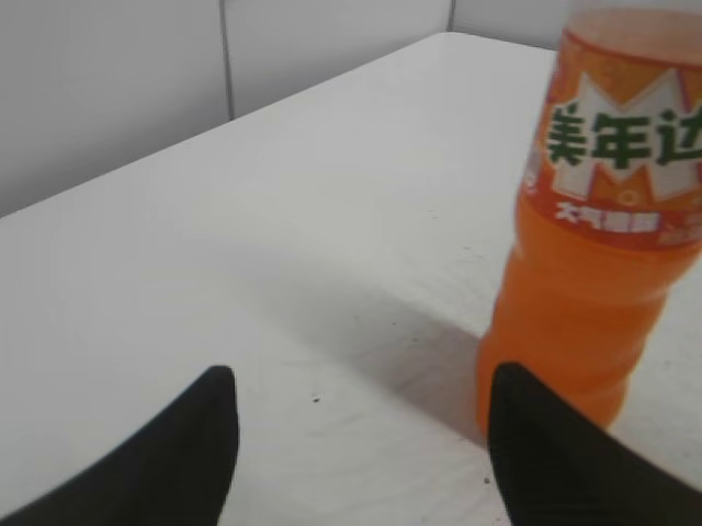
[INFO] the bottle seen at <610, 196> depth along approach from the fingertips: 0.045 metres.
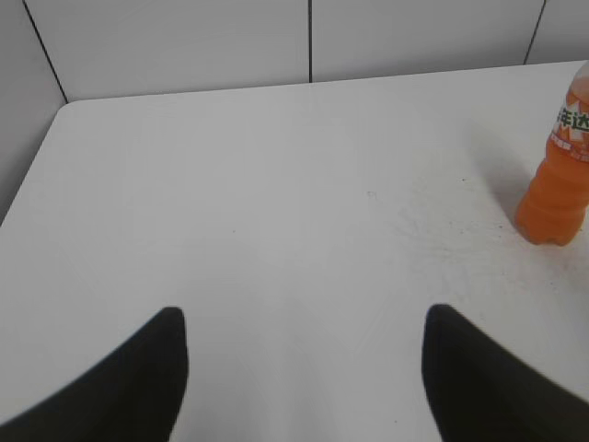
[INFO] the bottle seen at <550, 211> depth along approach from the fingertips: 0.320 metres.
